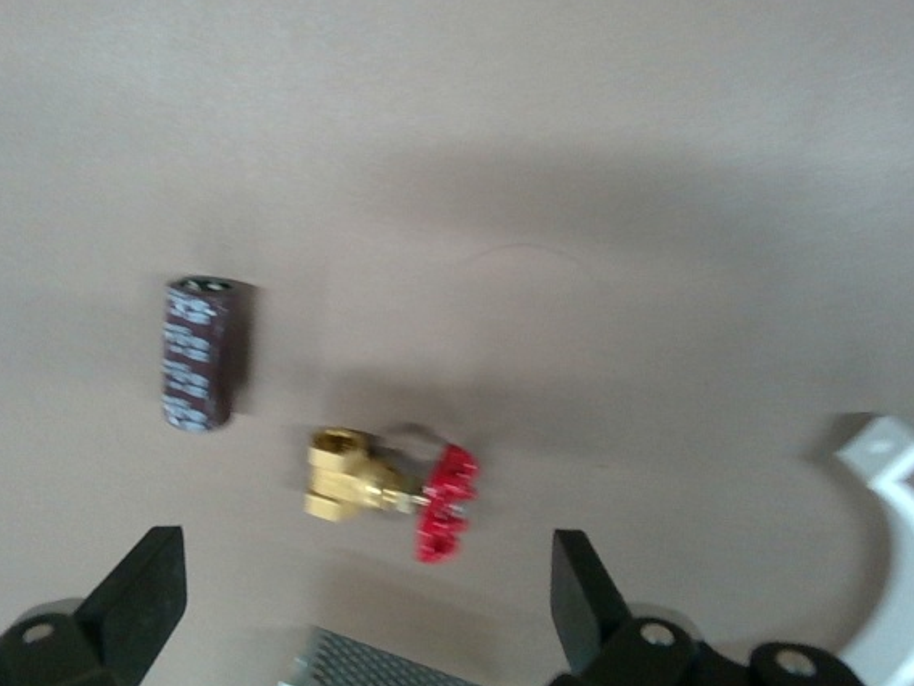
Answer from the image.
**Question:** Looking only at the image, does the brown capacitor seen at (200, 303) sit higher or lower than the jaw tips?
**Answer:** higher

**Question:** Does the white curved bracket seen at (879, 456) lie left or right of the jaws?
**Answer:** right

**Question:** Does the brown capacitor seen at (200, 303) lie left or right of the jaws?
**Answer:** left

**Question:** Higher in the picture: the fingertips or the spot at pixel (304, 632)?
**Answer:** the fingertips

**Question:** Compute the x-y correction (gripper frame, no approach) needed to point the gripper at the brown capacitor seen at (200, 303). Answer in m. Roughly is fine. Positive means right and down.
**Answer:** [-0.07, -0.06]

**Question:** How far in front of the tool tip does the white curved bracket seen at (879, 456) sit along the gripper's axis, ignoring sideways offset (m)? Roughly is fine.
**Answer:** 0.09

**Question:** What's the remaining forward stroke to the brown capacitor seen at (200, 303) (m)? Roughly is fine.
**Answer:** 0.09

